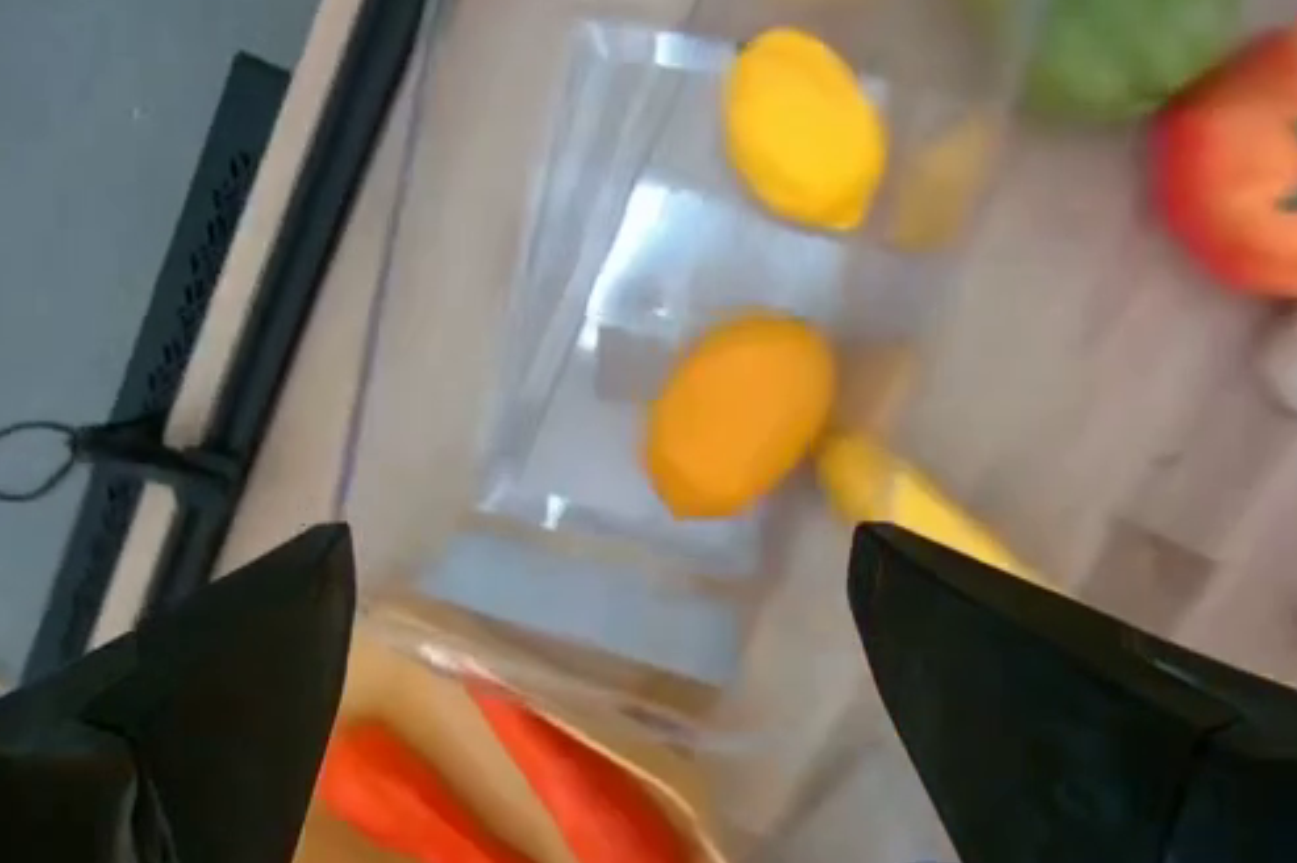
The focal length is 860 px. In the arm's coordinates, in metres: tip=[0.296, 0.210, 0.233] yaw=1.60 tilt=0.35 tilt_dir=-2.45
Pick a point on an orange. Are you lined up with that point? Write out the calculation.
Orange: pixel (740, 411)
Going straight down, the gripper lands at: (677, 438)
Offset right in the image ≈ 0.021 m
Offset up in the image ≈ 0.008 m
Image right, in the arm's axes = (cos(yaw), sin(yaw)) = (cos(1.60), sin(1.60)) = (-0.029, 1.000)
Image up, in the arm's axes = (-sin(yaw), cos(yaw)) = (-1.000, -0.029)
Move = offset right × image right + offset up × image up = 0.021 × (-0.029, 1.000) + 0.008 × (-1.000, -0.029) = (-0.009, 0.021) m
New position = tip + move = (0.296, 0.210) + (-0.009, 0.021) = (0.287, 0.231) m
Distance to move = √((-0.009)² + 0.021²) = 0.023 m
Lined up (within 0.02 m)? 0.023 ≥ 0.02, so no
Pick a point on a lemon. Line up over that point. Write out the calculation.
Lemon: pixel (806, 127)
Going straight down, the gripper lands at: (677, 438)
Offset right in the image ≈ 0.041 m
Offset up in the image ≈ 0.102 m
Image right, in the arm's axes = (cos(yaw), sin(yaw)) = (cos(1.60), sin(1.60)) = (-0.029, 1.000)
Image up, in the arm's axes = (-sin(yaw), cos(yaw)) = (-1.000, -0.029)
Move = offset right × image right + offset up × image up = 0.041 × (-0.029, 1.000) + 0.102 × (-1.000, -0.029) = (-0.103, 0.038) m
New position = tip + move = (0.296, 0.210) + (-0.103, 0.038) = (0.193, 0.248) m
Distance to move = √((-0.103)² + 0.038²) = 0.110 m
Already lined up (within 0.02 m)? 0.110 ≥ 0.02, so no
